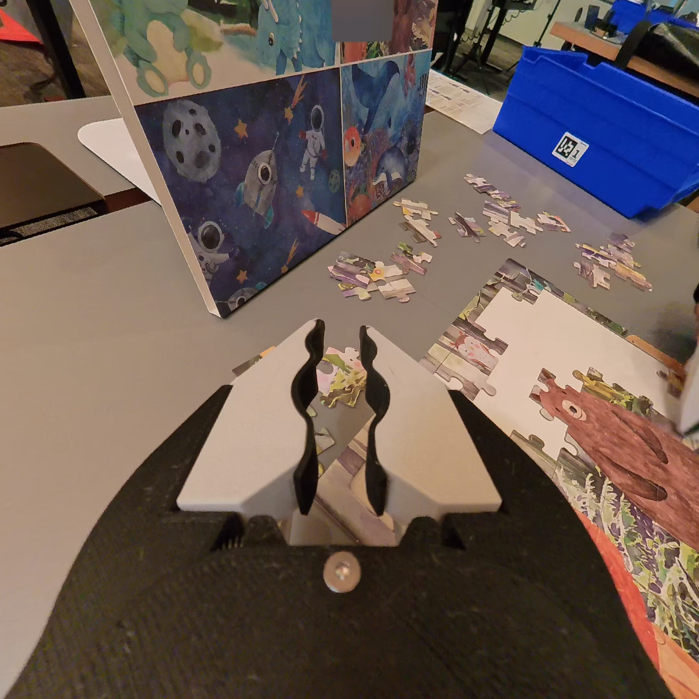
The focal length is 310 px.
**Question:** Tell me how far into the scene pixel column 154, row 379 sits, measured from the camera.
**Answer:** The camera is 17.4 centimeters from pixel column 154, row 379.

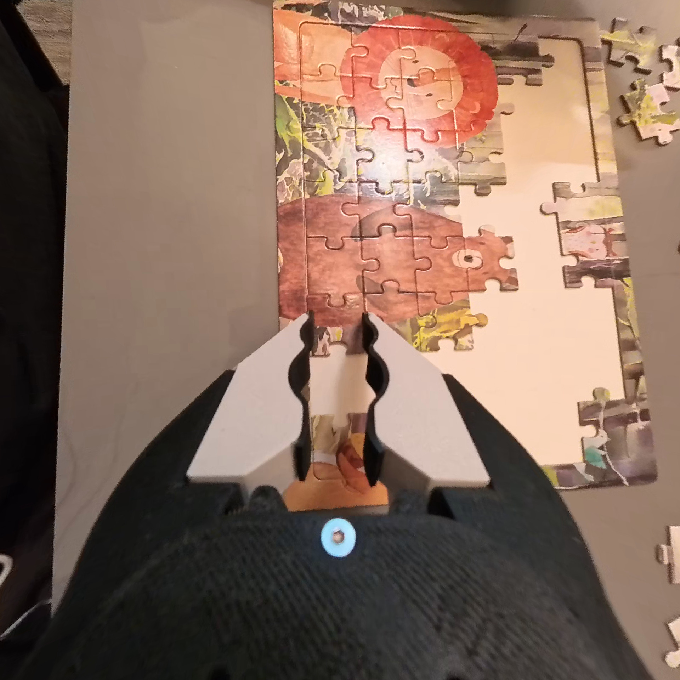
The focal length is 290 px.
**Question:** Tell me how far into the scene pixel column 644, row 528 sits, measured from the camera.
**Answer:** The camera is 16.4 centimeters from pixel column 644, row 528.

